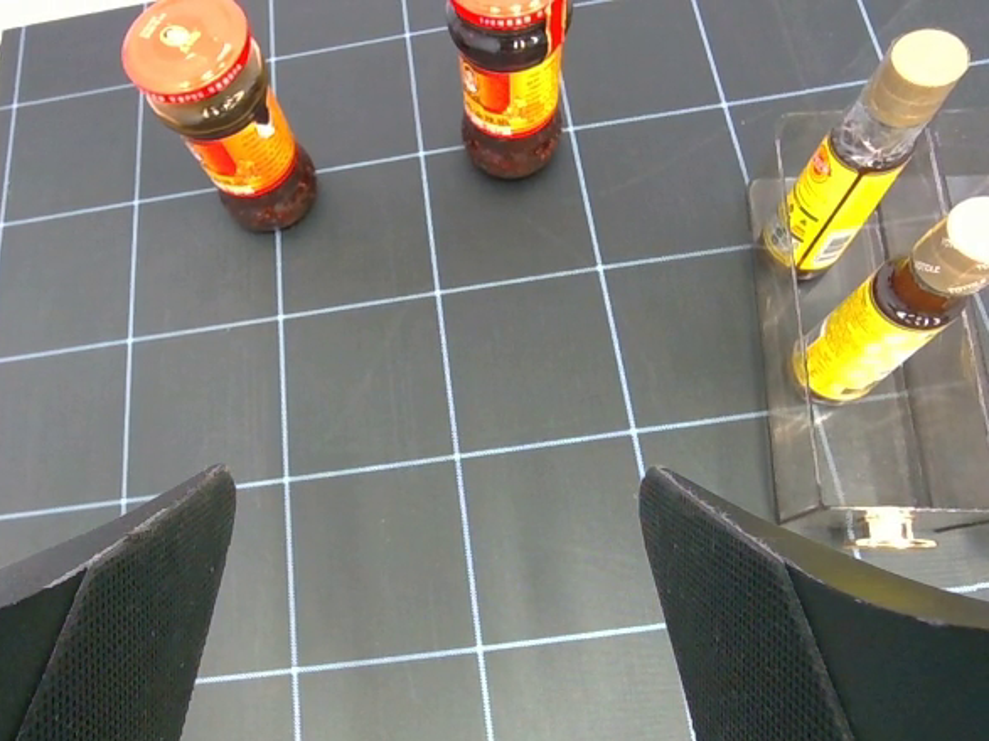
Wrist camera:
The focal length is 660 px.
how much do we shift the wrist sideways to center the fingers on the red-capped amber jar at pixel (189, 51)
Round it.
left 13 cm
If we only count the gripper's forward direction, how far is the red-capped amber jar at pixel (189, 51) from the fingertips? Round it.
27 cm
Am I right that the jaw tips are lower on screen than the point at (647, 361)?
yes
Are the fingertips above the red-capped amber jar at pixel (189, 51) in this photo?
no
